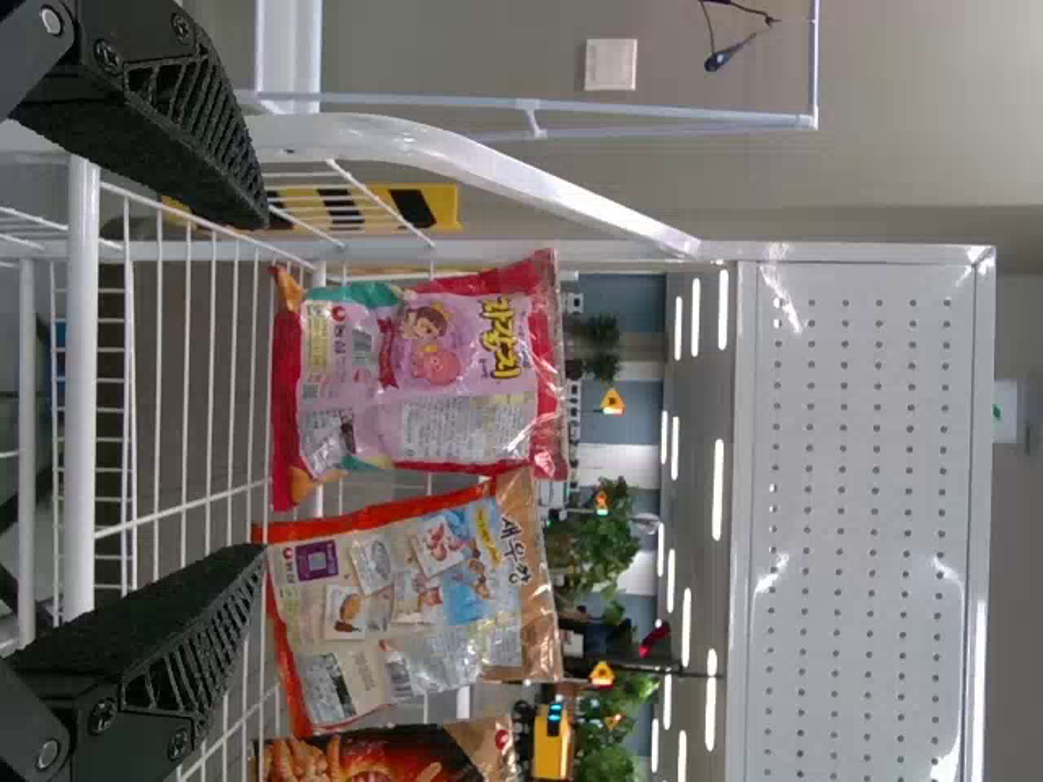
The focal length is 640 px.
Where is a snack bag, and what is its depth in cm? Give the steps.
Pixel: (400, 601)
Edge pixels: (274, 633), (548, 572)
Apparent size = sqrt((548 - 274)^2 + (633 - 572)^2) = 281 px
Actual size: about 20.9 cm
Depth = focal length * actual size / apparent size = 640 * 20.9 / 281 = 47.6 cm
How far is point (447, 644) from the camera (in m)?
0.473
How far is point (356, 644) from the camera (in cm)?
46.9
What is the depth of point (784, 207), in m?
1.465
